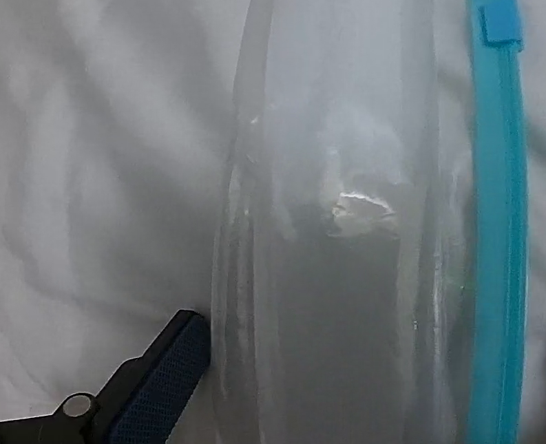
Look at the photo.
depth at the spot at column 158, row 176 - 9.6 cm
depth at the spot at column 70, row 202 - 10.6 cm
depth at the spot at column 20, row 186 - 11.6 cm
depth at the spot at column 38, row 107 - 11.9 cm
